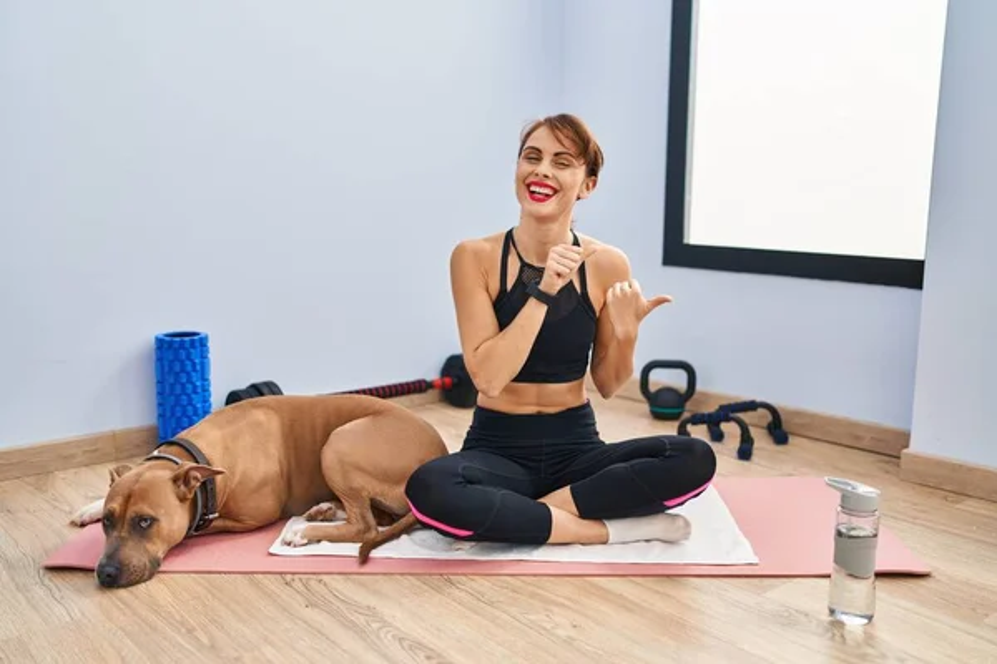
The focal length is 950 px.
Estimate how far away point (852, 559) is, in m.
1.72
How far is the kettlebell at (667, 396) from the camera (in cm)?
328.3
